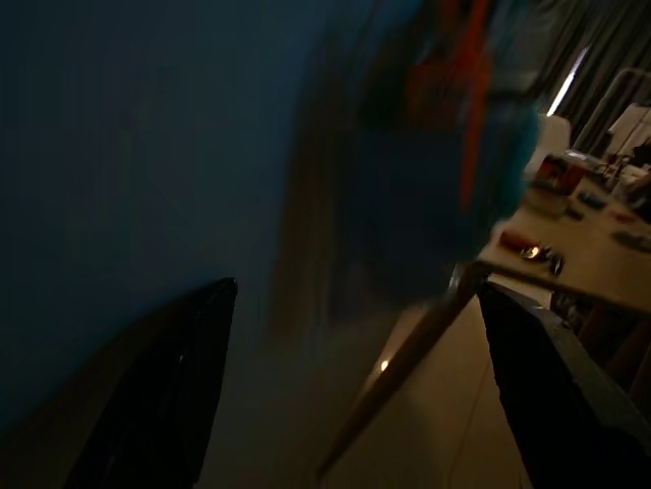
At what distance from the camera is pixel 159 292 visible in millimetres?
97

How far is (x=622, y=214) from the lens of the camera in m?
0.95

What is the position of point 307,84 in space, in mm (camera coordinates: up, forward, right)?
(43, 108, -5)

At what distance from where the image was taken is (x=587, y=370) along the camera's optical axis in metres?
0.07

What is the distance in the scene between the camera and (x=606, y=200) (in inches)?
38.26

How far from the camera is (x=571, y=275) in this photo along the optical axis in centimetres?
64.9

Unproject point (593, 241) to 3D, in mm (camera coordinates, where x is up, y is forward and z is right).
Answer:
(11, 852, 559)

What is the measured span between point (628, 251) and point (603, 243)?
0.06 metres

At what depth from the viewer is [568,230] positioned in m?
0.86

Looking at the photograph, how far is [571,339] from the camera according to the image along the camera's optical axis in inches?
3.09

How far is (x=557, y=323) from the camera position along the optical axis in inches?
3.27

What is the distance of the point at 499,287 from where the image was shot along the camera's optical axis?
0.10m

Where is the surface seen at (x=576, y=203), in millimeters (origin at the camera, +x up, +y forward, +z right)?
(103, 948, 582)
